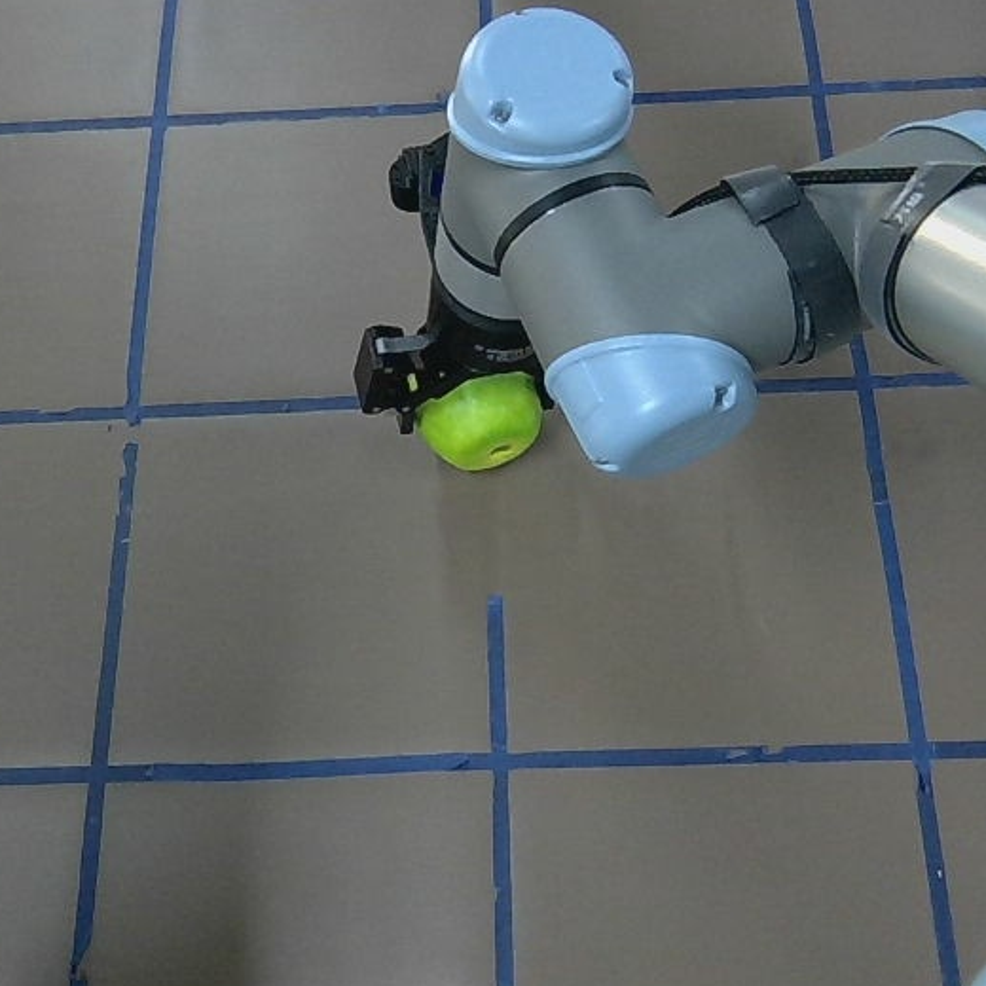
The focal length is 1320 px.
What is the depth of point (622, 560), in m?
0.83
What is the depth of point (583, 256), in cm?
53.5
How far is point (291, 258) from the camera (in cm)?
94.1
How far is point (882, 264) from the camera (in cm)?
51.6
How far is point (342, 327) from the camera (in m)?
0.91
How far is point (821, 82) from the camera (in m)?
0.98
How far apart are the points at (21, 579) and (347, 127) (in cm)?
39.8
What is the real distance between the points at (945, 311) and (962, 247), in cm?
2.4
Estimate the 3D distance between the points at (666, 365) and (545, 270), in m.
0.07
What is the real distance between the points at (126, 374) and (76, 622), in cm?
17.4
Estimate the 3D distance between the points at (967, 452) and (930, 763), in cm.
20.4
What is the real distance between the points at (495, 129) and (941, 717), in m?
0.47
